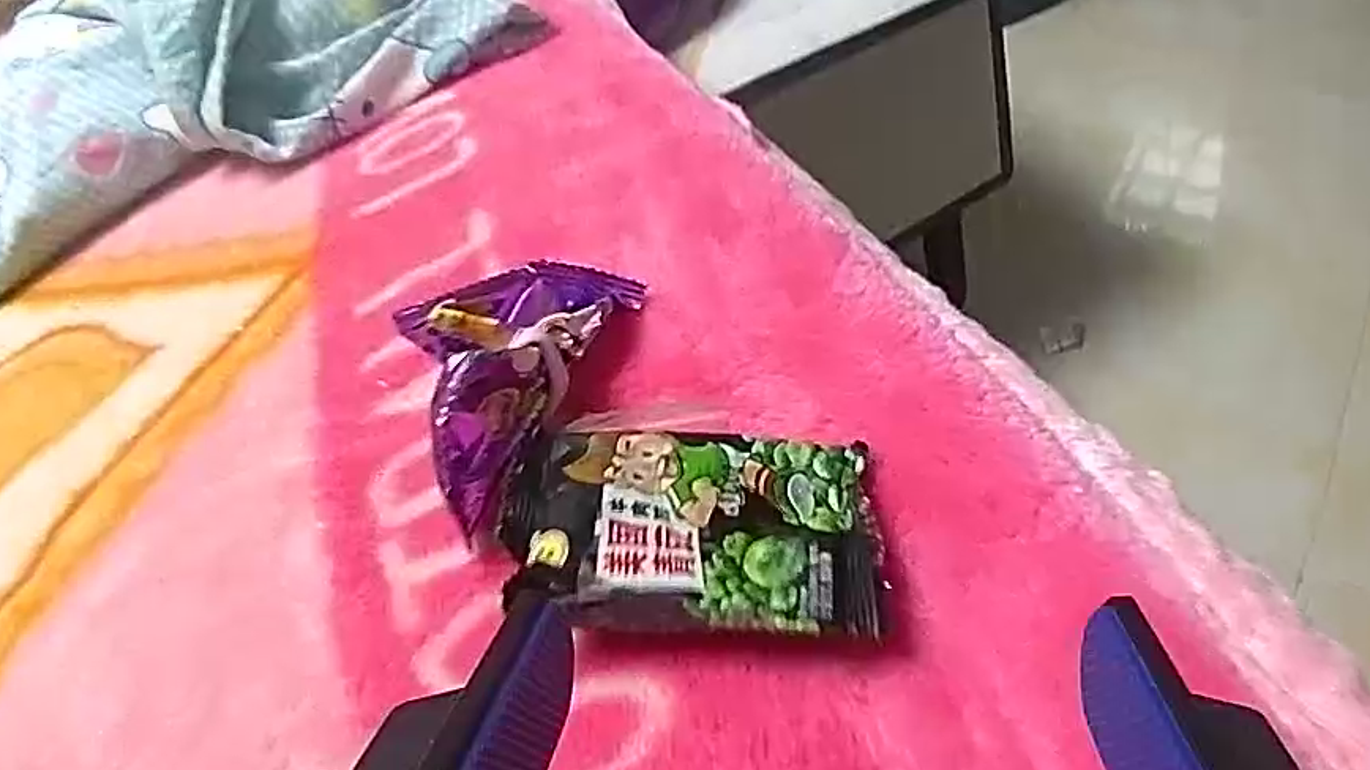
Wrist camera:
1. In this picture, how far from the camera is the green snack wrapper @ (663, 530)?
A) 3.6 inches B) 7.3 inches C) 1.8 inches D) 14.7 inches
B)
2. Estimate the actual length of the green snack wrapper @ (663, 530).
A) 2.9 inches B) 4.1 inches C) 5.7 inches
A)
